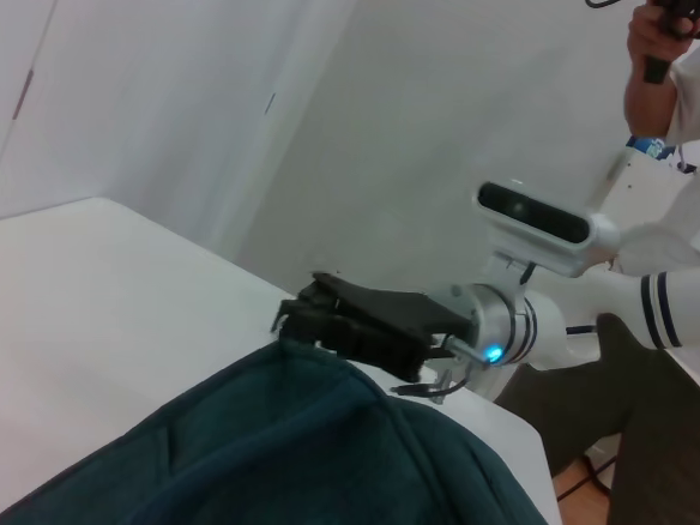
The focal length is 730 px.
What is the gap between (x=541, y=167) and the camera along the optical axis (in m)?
1.66

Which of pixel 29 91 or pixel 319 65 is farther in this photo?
pixel 319 65

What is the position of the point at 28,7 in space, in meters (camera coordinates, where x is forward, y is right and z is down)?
(0.543, -0.240, -0.190)

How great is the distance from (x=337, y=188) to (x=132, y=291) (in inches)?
42.37

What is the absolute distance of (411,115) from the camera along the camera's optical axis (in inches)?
65.29

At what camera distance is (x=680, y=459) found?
3.111 feet

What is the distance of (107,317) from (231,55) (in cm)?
52.5

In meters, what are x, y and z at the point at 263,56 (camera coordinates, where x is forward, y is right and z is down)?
(1.153, -0.138, -0.326)

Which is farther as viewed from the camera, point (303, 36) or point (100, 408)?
point (303, 36)

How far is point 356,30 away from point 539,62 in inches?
15.98

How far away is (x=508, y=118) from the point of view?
1.64 m

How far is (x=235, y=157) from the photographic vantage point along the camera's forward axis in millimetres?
1301

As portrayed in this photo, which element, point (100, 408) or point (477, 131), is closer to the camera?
point (100, 408)

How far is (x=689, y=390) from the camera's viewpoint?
3.092ft

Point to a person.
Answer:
(673, 52)

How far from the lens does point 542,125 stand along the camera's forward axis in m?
1.64

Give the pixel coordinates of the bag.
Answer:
(302, 458)

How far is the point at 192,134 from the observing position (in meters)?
1.02

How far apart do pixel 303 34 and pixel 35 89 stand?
0.78 m
